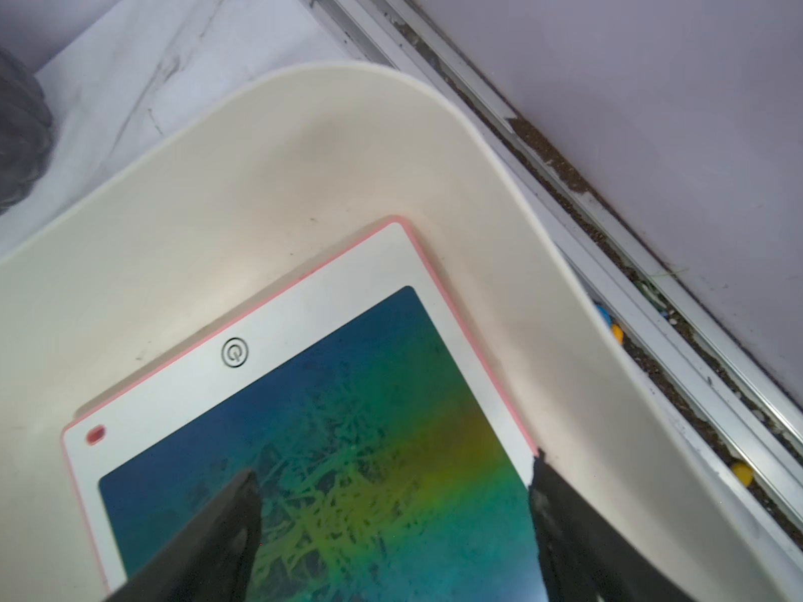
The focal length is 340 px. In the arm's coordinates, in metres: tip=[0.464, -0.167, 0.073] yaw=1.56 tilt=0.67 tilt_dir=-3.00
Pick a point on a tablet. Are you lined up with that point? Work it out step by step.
Tablet: at (341, 392)
Going straight down, the gripper lands at: (406, 447)
Gap right in the image ≈ -0.028 m
Gap up in the image ≈ 0.022 m
Image right, in the arm's axes = (cos(yaw), sin(yaw)) = (cos(1.56), sin(1.56)) = (0.011, 1.000)
Image up, in the arm's axes = (-sin(yaw), cos(yaw)) = (-1.000, 0.011)
Move = gap right · image right + gap up · image up = -0.028 · (0.011, 1.000) + 0.022 · (-1.000, 0.011) = (-0.022, -0.028) m
Goal = tip + move = (0.464, -0.167) + (-0.022, -0.028) = (0.442, -0.195) m
Length of the move = √((-0.022)² + (-0.028)²) = 0.036 m
Lined up (within 0.02 m)? 0.036 ≥ 0.02, so no
